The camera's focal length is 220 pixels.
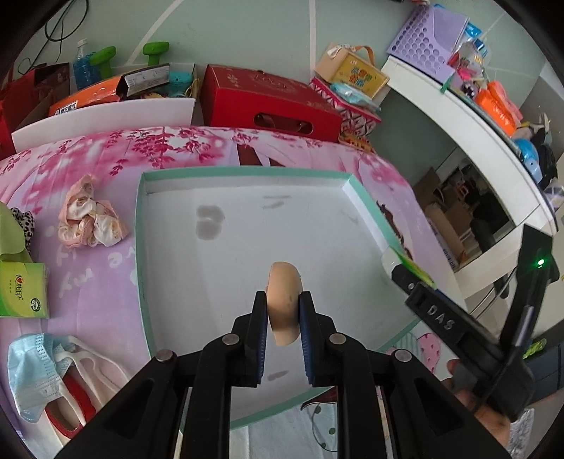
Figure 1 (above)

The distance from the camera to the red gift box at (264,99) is 38 cm.
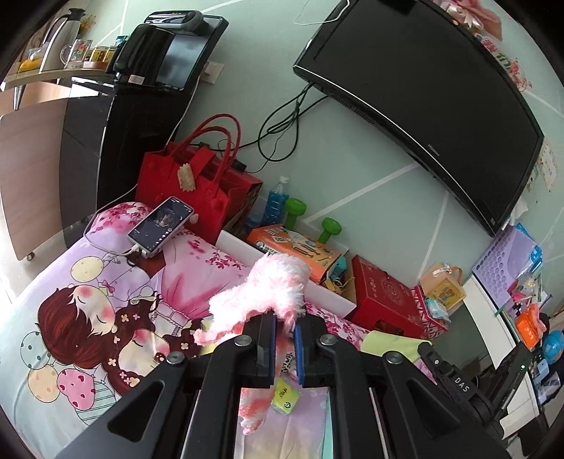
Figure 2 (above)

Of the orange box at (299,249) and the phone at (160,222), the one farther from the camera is the orange box.
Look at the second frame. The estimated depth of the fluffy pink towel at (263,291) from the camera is 11 cm.
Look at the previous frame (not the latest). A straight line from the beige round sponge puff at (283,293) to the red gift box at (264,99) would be 42 cm long.
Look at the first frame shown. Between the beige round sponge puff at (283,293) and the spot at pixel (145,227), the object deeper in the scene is the spot at pixel (145,227).
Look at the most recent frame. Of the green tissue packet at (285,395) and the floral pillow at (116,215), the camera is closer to the green tissue packet.
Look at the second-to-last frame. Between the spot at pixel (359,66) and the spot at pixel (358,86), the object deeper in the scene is the spot at pixel (358,86).
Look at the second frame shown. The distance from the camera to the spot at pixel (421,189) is 66 cm.
